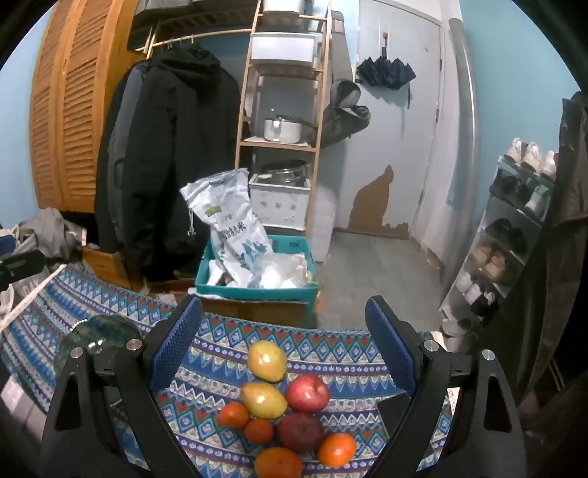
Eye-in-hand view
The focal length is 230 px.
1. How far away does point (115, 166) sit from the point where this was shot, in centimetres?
54.9
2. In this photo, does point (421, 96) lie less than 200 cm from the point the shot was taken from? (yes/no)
yes
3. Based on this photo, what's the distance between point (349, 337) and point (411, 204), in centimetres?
156.0
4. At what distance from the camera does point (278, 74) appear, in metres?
0.803
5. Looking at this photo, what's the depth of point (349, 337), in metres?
0.439
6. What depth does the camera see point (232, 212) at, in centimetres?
69.6
